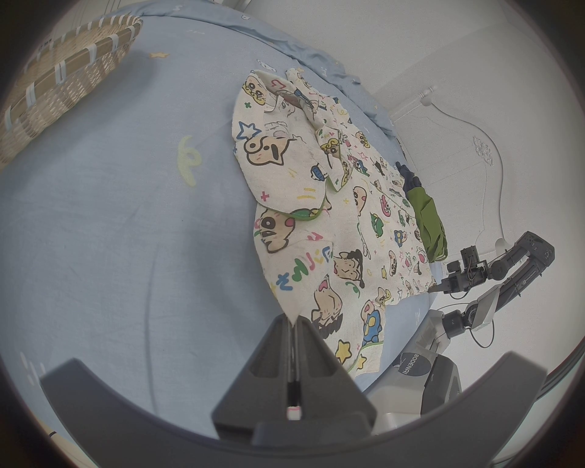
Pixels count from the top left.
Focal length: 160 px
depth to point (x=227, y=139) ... 5.5 inches
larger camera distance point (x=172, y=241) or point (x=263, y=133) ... point (x=263, y=133)
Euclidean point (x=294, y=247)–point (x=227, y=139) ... 5.1 inches
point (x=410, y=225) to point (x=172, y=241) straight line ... 21.5 inches
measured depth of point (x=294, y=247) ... 4.1 inches
